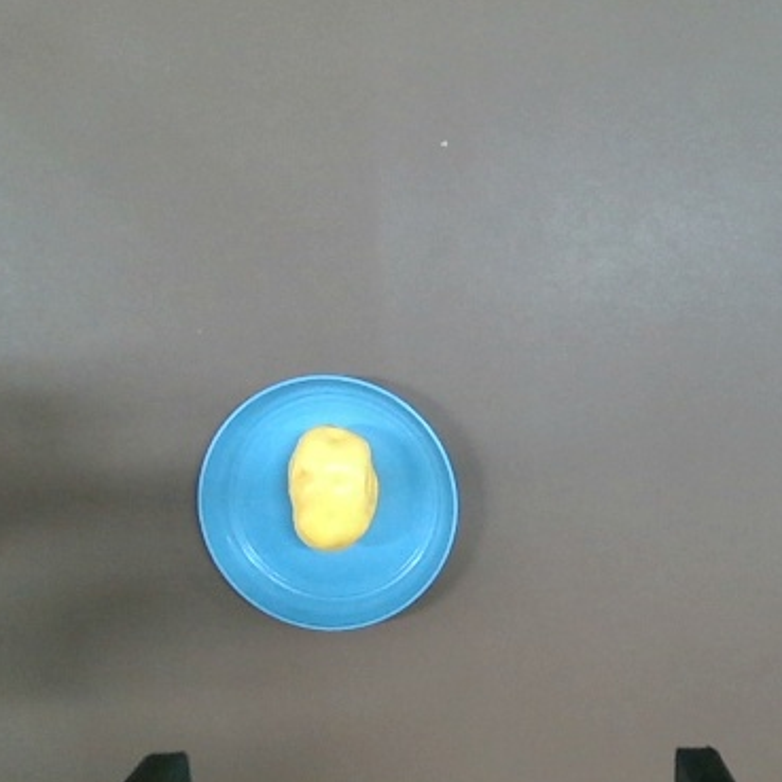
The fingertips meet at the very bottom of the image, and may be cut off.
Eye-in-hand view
Q1. my fingertips and the yellow potato, less than 20 cm apart?
A1. no

